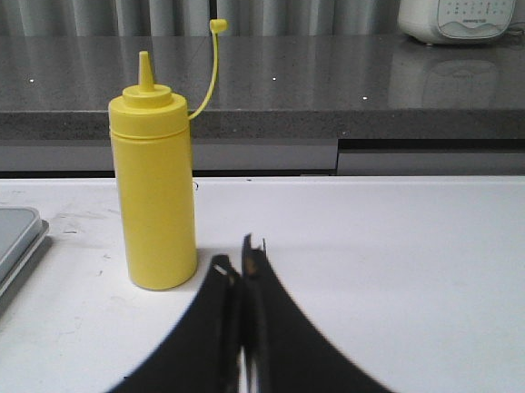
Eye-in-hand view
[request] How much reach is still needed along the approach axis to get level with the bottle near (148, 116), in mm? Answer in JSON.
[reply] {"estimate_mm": 219}
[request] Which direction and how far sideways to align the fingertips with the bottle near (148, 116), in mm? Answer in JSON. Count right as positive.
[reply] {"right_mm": -65}
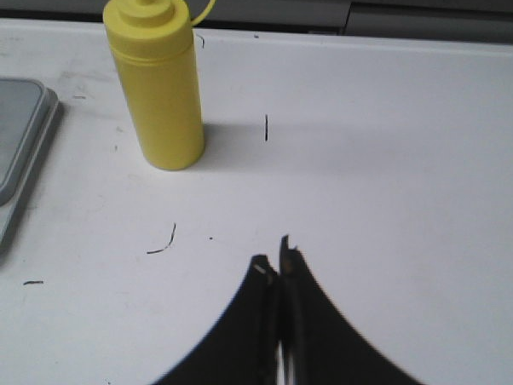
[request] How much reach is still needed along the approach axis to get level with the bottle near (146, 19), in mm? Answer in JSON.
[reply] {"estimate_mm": 203}
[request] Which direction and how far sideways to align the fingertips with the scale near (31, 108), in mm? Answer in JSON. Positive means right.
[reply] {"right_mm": -233}
